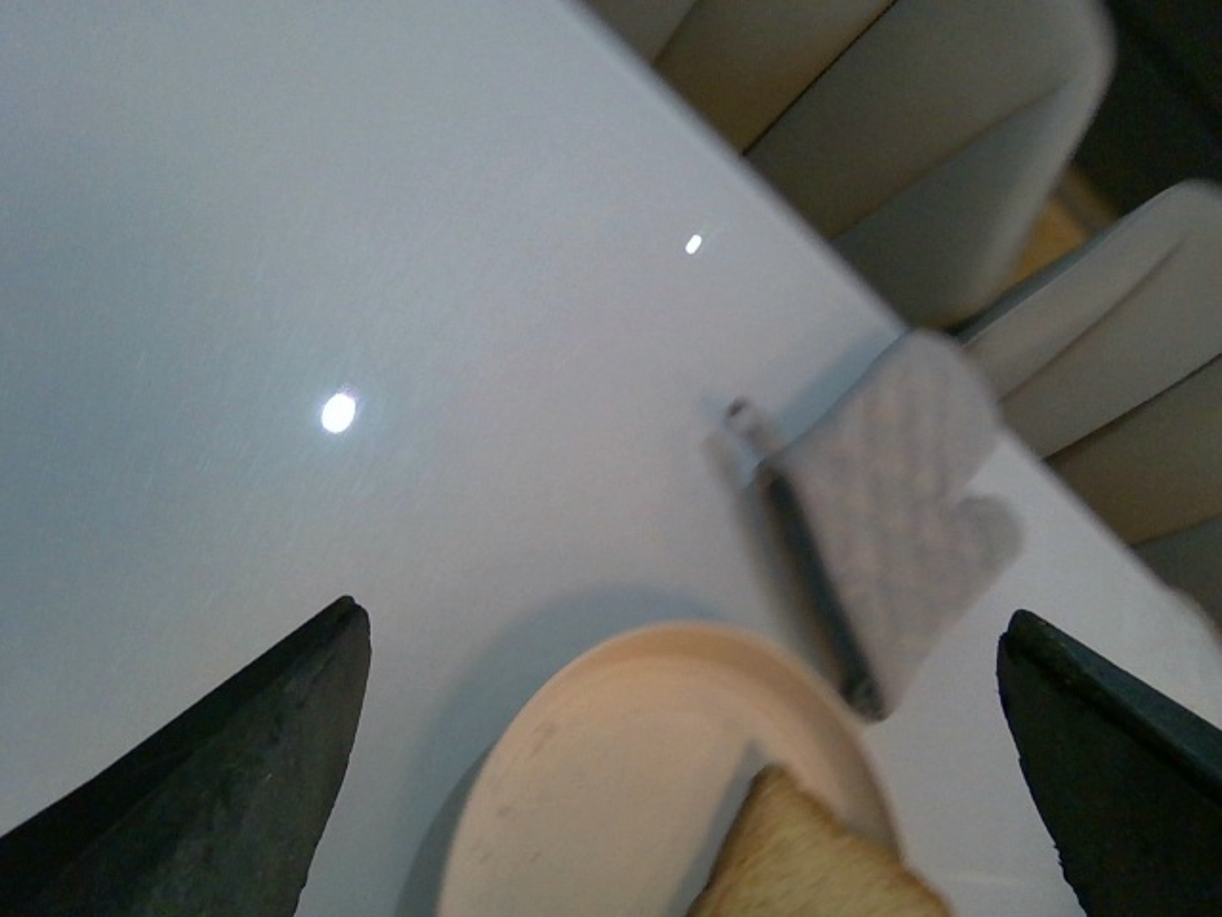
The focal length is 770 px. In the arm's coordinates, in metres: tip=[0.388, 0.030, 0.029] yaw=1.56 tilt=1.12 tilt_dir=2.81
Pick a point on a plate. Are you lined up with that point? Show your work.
Plate: pixel (611, 765)
Spot straight below the gripper: (292, 777)
Error right in the picture ≈ 0.121 m
Error up in the picture ≈ 0.013 m
Picture right, in the arm's axes = (cos(yaw), sin(yaw)) = (cos(1.56), sin(1.56)) = (0.011, 1.000)
Picture up, in the arm's axes = (-sin(yaw), cos(yaw)) = (-1.000, 0.011)
Move = error right × picture right + error up × picture up = 0.121 × (0.011, 1.000) + 0.013 × (-1.000, 0.011) = (-0.012, 0.121) m
Goal = tip + move = (0.388, 0.030) + (-0.012, 0.121) = (0.376, 0.151) m
Length of the move = √((-0.012)² + 0.121²) = 0.122 m
Lined up (within 0.02 m)? 0.122 ≥ 0.02, so no
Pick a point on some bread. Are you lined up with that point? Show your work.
Bread: pixel (810, 860)
Spot straight below the gripper: (292, 777)
Error right in the picture ≈ 0.205 m
Error up in the picture ≈ -0.021 m
Picture right, in the arm's axes = (cos(yaw), sin(yaw)) = (cos(1.56), sin(1.56)) = (0.011, 1.000)
Picture up, in the arm's axes = (-sin(yaw), cos(yaw)) = (-1.000, 0.011)
Move = error right × picture right + error up × picture up = 0.205 × (0.011, 1.000) + (-0.021) × (-1.000, 0.011) = (0.023, 0.205) m
Goal = tip + move = (0.388, 0.030) + (0.023, 0.205) = (0.411, 0.235) m
Length of the move = √(0.023² + 0.205²) = 0.206 m
Lined up (within 0.02 m)? 0.206 ≥ 0.02, so no
